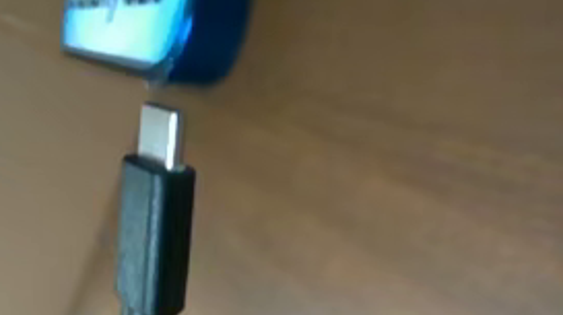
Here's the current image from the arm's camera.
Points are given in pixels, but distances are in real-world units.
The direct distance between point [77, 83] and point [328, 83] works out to four hundred seven millimetres.
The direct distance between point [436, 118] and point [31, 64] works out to five hundred thirty-eight millimetres.
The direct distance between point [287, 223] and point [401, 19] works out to one hundred sixty-three millimetres.
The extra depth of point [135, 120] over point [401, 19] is three hundred eighty millimetres.
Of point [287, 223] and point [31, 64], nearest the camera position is point [287, 223].
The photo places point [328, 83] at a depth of five hundred thirteen millimetres.
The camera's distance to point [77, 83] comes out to eight hundred one millimetres.
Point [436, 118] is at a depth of four hundred nine millimetres.
